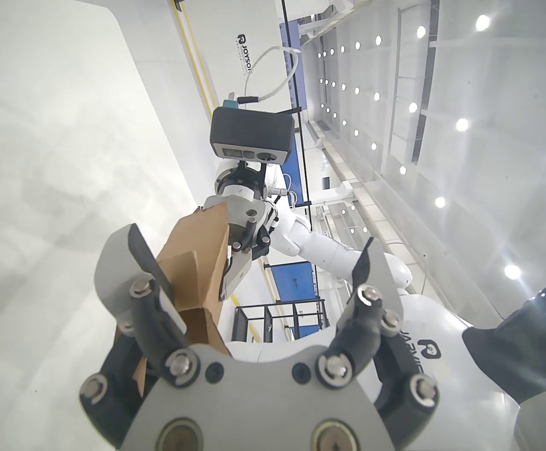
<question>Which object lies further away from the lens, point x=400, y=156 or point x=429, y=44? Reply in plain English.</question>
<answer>Between point x=429, y=44 and point x=400, y=156, the one that lies farther from the camera is point x=400, y=156.</answer>
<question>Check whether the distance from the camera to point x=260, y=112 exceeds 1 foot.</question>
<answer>no</answer>
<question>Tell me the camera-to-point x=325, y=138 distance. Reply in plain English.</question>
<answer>The camera sees point x=325, y=138 at a depth of 22.6 feet.</answer>
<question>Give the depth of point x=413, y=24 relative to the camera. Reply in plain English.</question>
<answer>The distance between the lens and point x=413, y=24 is 11.9 feet.</answer>
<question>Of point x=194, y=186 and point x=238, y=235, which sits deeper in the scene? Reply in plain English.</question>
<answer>Ranking point x=194, y=186 and point x=238, y=235 by depth, the farther comes out as point x=194, y=186.</answer>
